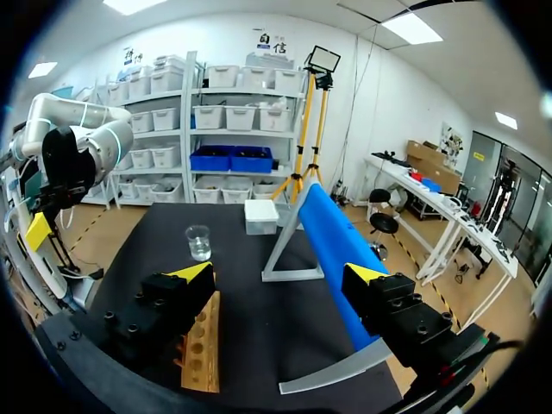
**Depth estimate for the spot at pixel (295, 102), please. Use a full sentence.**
The camera is separated from the spot at pixel (295, 102) by 77.5 inches.

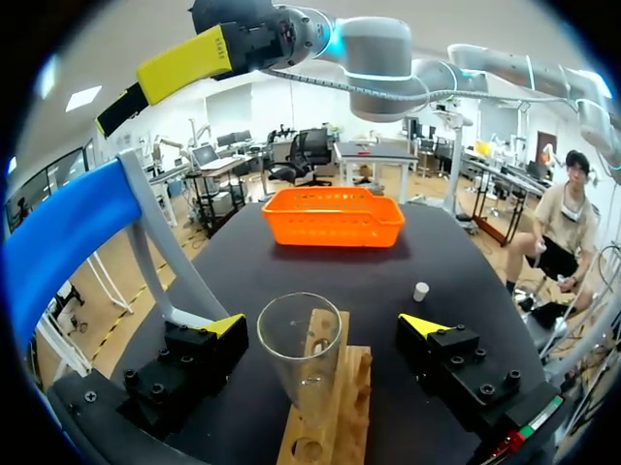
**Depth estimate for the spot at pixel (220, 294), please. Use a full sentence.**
The camera is separated from the spot at pixel (220, 294) by 13.0 inches.

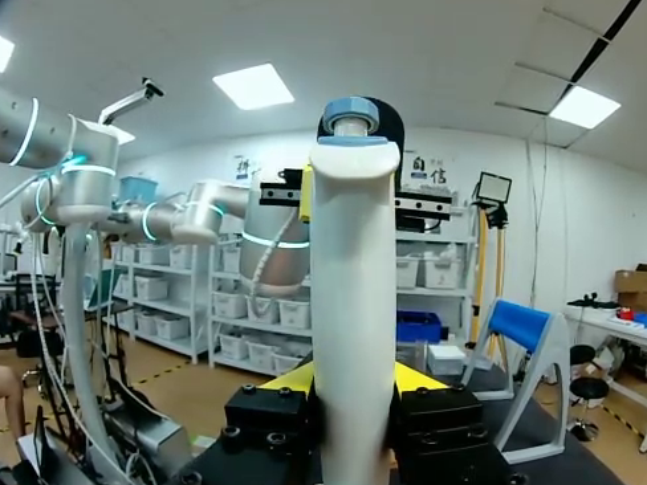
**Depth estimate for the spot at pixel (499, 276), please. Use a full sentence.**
The camera is separated from the spot at pixel (499, 276) by 78.1 inches.

